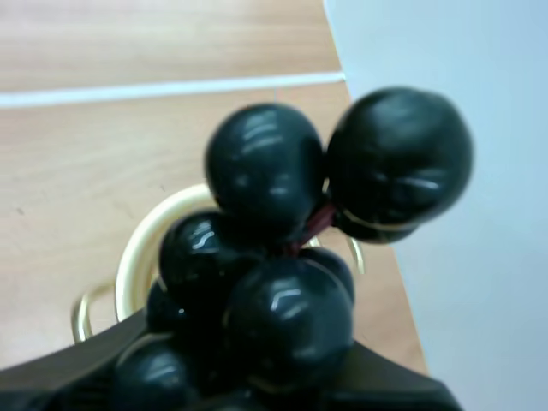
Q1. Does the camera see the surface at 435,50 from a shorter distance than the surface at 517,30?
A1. No.

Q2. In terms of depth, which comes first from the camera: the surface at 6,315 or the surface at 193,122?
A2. The surface at 6,315.

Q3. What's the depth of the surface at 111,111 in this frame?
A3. About 329 mm.

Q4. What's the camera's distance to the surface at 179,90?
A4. About 355 mm.

